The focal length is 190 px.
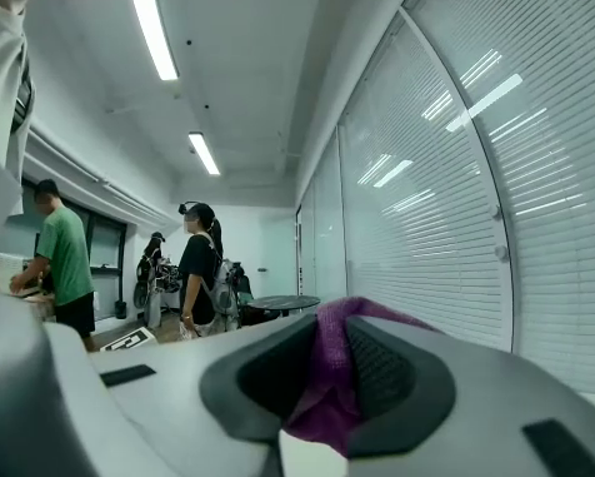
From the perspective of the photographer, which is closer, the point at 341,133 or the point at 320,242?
the point at 341,133

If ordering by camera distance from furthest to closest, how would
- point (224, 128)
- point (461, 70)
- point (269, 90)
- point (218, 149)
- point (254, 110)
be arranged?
point (218, 149)
point (224, 128)
point (254, 110)
point (269, 90)
point (461, 70)

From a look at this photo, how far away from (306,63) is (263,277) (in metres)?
4.25

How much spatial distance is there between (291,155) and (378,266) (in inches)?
144.25

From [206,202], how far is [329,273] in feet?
13.45

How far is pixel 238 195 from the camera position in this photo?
480.7 cm

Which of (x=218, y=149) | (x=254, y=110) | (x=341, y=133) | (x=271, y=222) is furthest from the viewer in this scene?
(x=271, y=222)

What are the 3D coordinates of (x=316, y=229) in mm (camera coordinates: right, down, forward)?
(250, -112, 2459)

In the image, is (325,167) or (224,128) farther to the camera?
(224,128)

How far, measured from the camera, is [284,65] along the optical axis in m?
1.96

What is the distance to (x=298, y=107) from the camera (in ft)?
8.90

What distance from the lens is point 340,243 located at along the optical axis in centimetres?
152.7

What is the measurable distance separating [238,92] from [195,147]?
110.3 cm

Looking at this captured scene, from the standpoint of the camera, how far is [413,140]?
2.094ft

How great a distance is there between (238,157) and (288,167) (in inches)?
49.25

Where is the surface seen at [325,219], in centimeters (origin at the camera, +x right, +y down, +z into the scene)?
(30.1, -20.1, 202.0)

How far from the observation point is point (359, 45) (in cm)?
100.0

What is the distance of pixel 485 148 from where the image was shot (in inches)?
12.98

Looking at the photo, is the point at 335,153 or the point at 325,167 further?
the point at 325,167

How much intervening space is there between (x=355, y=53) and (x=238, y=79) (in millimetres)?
1889

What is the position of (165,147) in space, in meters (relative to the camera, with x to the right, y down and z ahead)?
(-2.916, -1.870, 3.502)

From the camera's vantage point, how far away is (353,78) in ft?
3.81

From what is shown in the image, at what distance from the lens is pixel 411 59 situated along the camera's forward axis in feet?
1.80
